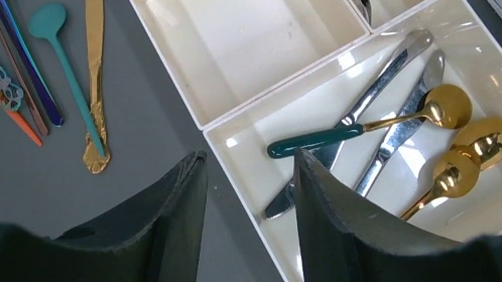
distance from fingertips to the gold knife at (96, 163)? approximately 261 mm
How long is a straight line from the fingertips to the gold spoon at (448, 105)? approximately 261 mm
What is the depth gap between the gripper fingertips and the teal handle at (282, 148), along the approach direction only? approximately 111 mm
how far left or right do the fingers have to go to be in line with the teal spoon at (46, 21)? 202 mm left
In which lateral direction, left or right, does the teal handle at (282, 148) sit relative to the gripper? right
